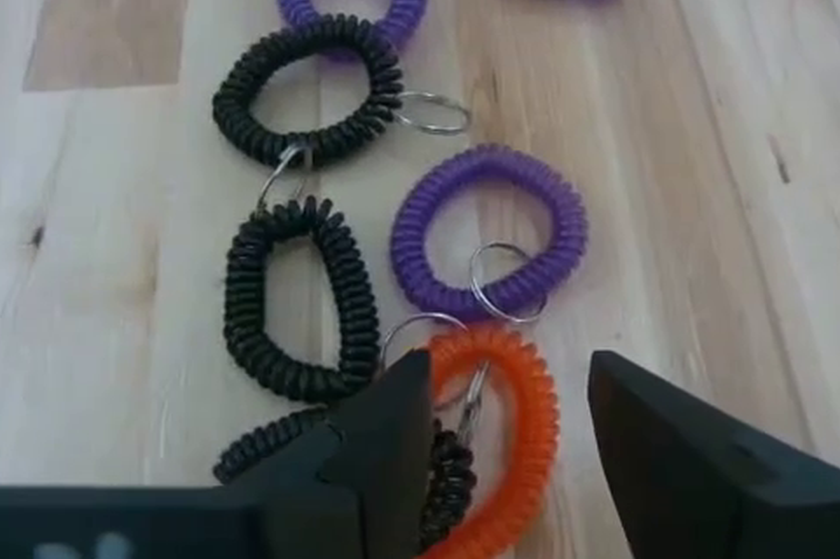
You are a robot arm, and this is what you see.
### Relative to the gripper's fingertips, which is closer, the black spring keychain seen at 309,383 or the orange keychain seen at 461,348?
The orange keychain.

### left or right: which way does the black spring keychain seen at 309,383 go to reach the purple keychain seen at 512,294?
Right.

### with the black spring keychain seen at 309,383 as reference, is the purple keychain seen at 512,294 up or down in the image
Up.

